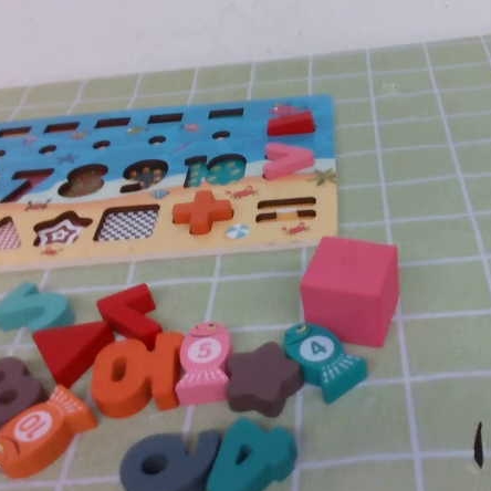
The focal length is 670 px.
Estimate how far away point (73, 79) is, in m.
0.606
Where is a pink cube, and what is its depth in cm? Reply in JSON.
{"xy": [351, 281], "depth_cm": 30.8}
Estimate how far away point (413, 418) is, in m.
0.292
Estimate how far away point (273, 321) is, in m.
0.344
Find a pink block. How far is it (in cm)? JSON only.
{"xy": [205, 351], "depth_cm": 31.4}
